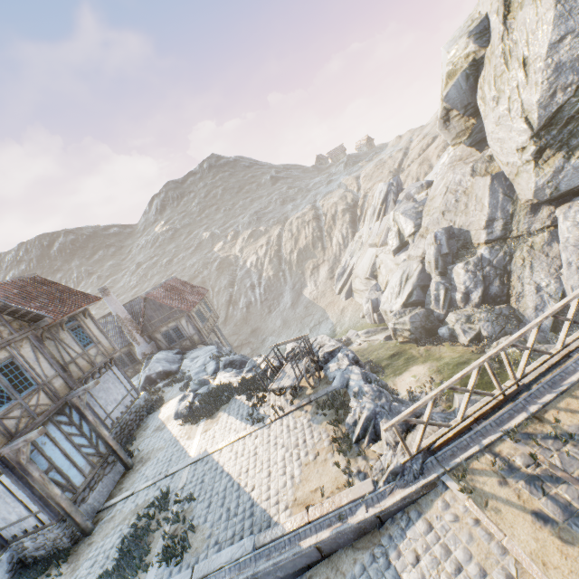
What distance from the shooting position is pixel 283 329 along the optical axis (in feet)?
141

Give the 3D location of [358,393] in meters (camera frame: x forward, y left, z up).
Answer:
(9.24, -2.21, -3.34)

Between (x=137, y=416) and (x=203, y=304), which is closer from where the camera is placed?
(x=137, y=416)

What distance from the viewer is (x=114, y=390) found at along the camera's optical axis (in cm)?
1595

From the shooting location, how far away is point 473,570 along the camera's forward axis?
4594mm

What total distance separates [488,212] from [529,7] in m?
11.6

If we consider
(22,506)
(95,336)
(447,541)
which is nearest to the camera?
(447,541)

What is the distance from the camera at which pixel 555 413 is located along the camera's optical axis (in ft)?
19.2

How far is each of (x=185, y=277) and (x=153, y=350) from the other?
45.6 meters

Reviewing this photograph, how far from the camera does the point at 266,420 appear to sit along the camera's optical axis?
1058 cm

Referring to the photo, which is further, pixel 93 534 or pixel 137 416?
pixel 137 416

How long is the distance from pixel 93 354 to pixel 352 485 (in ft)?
47.4

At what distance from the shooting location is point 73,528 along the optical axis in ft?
32.5

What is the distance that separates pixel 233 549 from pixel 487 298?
22.7 metres

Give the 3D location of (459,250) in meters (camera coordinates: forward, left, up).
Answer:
(24.67, -14.46, 3.35)

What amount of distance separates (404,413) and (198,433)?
369 inches

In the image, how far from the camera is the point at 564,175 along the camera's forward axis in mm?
16750

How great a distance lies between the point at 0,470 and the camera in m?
9.12

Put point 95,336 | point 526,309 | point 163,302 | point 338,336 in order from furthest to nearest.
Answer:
point 338,336
point 163,302
point 526,309
point 95,336

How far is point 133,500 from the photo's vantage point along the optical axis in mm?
10383

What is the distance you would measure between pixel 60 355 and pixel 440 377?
67.5 ft

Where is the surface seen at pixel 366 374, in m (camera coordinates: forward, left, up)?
(10.12, -2.71, -2.96)
